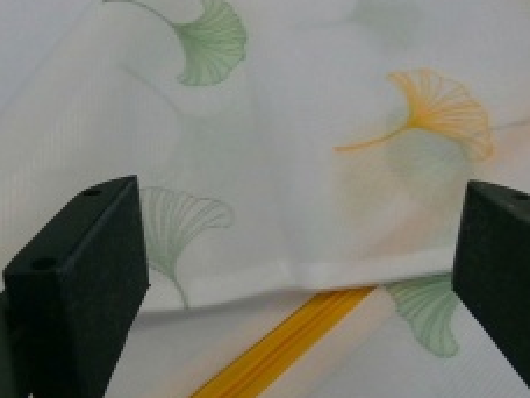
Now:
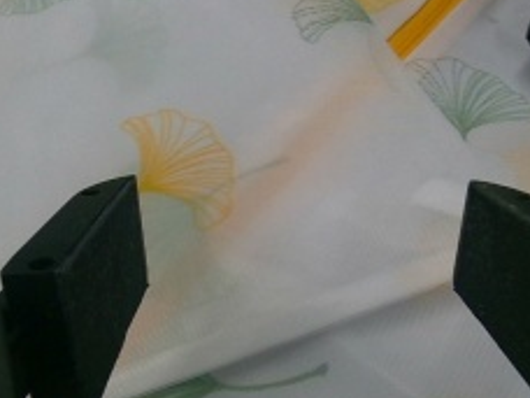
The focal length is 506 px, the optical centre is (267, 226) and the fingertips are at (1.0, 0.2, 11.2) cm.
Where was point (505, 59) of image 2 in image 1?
out of view
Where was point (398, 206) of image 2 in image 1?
out of view
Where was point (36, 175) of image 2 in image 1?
[324, 103]
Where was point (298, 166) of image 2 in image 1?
out of view
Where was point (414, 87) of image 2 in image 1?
out of view
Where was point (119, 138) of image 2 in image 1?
[387, 86]
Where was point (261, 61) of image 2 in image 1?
[507, 42]
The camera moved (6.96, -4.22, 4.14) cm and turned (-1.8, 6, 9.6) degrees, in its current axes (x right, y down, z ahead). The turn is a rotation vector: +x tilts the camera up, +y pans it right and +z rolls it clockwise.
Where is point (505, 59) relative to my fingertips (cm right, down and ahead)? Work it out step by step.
In image 1: out of view, so can't triangulate
Depth by eye ~ 18.8 cm
Right of the camera = (x - centre x) * depth / focal length = (505 - 267) * 18.8 / 506 = 8.8 cm
Down from the camera = (y - centre y) * depth / focal length = (59 - 226) * 18.8 / 506 = -6.2 cm
Offset = (right, down, depth) - fingertips = (8.8, -6.2, 18.8) - (1.0, 0.2, 11.2) = (7.8, -6.4, 7.6) cm
If I closed now, would that point be between the fingertips? no
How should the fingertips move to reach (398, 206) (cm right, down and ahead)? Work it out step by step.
In image 1: out of view, so can't triangulate
Depth by eye ~ 15.8 cm
Right of the camera = (x - centre x) * depth / focal length = (398 - 267) * 15.8 / 506 = 4.1 cm
Down from the camera = (y - centre y) * depth / focal length = (206 - 226) * 15.8 / 506 = -0.6 cm
Offset = (right, down, depth) - fingertips = (4.1, -0.6, 15.8) - (1.0, 0.2, 11.2) = (3.1, -0.8, 4.6) cm
If I closed now, would that point be between the fingertips? no
